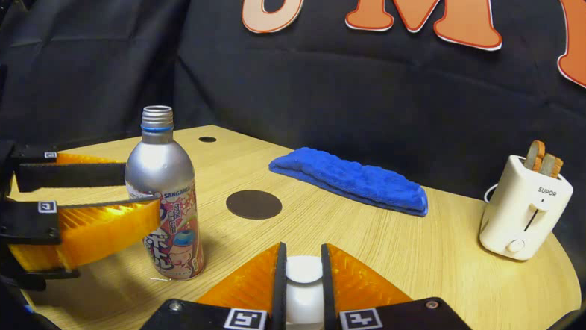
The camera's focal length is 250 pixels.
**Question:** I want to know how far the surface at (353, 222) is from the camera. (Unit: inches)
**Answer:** about 15.8 in

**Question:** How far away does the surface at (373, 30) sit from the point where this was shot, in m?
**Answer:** about 0.465 m

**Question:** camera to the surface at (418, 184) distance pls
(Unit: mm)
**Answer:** about 495 mm

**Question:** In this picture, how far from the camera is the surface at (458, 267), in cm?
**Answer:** about 26.6 cm

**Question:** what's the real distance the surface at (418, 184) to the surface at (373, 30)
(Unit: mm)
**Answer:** about 435 mm

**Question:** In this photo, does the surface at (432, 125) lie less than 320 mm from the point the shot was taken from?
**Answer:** no

